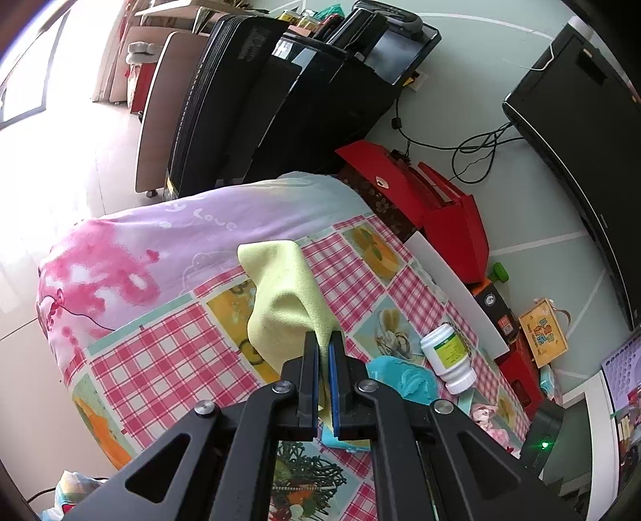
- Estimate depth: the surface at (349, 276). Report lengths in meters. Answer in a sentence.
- The camera sees the surface at (349, 276) at a depth of 0.355 m.
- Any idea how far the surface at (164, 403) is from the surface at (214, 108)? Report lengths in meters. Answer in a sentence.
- From the surface at (164, 403) to the surface at (214, 108) it is 0.541 m.
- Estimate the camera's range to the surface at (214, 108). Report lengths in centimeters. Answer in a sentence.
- The estimated depth of the surface at (214, 108) from the camera is 40.5 cm.
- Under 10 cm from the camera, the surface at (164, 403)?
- No
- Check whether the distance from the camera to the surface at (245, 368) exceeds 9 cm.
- Yes
